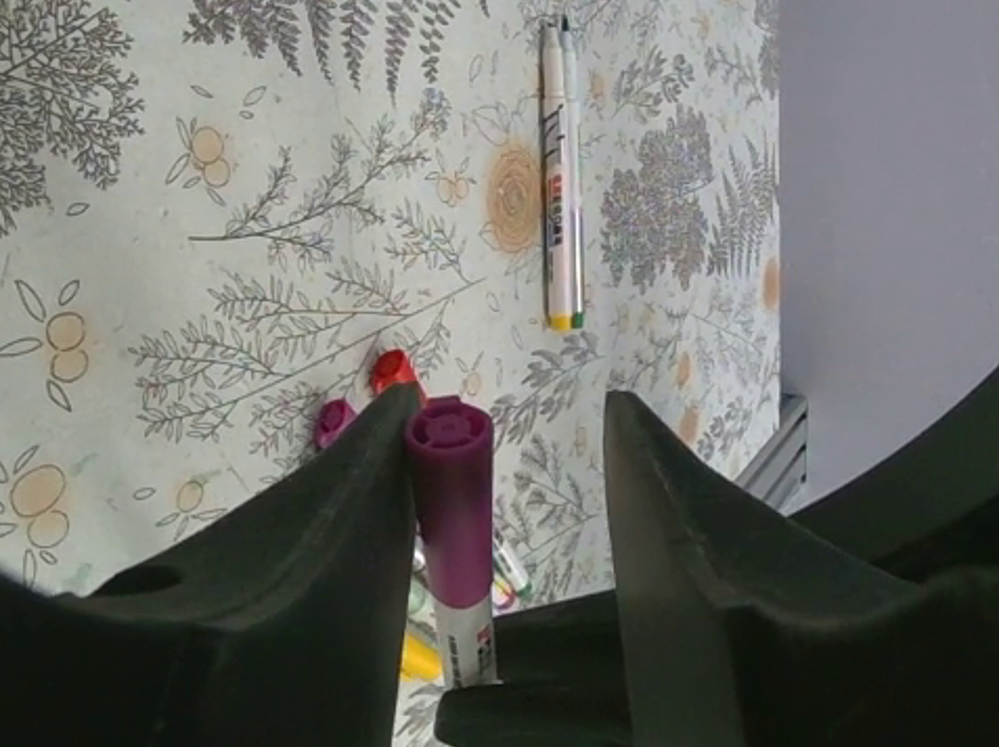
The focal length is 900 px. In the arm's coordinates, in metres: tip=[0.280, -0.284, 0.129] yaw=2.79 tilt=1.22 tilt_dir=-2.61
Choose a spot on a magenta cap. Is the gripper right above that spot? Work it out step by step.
Magenta cap: at (449, 427)
Going straight down, the gripper lands at: (517, 403)
Error right in the image ≈ -0.024 m
Error up in the image ≈ 0.001 m
Image right, in the arm's axes = (cos(yaw), sin(yaw)) = (cos(2.79), sin(2.79)) = (-0.939, 0.344)
Image up, in the arm's axes = (-sin(yaw), cos(yaw)) = (-0.344, -0.939)
Move = error right × image right + error up × image up = -0.024 × (-0.939, 0.344) + 0.001 × (-0.344, -0.939) = (0.022, -0.009) m
New position = tip + move = (0.280, -0.284) + (0.022, -0.009) = (0.302, -0.293) m
Length of the move = √(0.022² + (-0.009)²) = 0.024 m
Lined up (within 0.02 m)? 0.024 ≥ 0.02, so no
